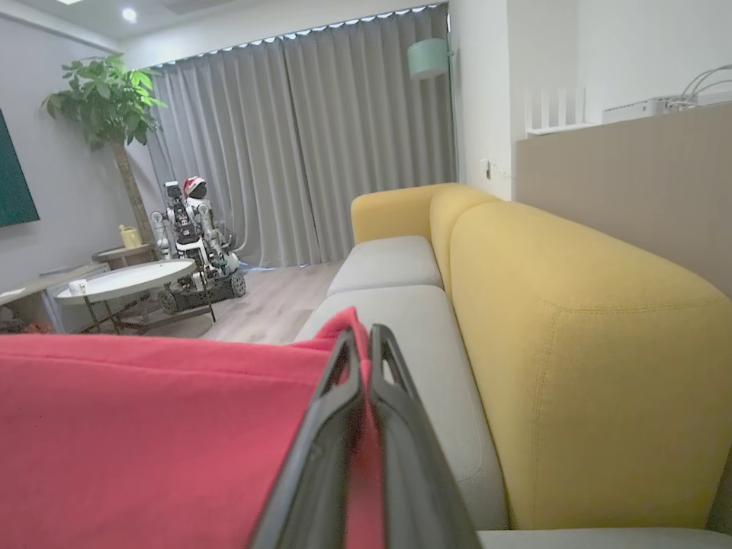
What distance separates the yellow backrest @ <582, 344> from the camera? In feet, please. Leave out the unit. 1.6
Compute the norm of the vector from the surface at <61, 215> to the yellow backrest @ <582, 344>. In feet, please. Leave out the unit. 11.2
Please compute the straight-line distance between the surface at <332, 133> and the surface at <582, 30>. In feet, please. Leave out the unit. 8.1
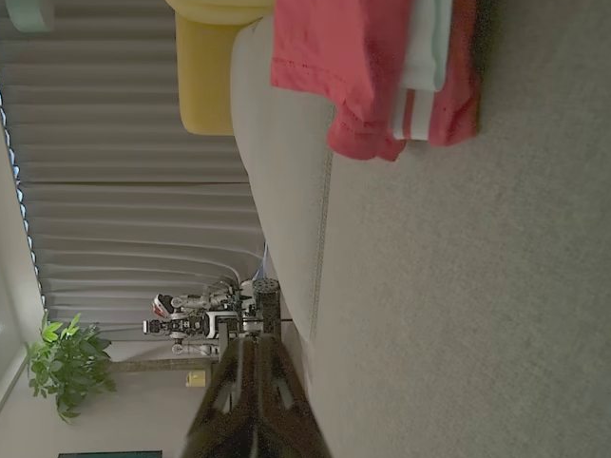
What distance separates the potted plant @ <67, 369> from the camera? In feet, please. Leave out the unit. 10.8
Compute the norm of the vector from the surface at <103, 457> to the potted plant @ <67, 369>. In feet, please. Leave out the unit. 2.6
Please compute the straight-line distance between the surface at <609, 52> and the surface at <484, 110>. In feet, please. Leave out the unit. 0.2
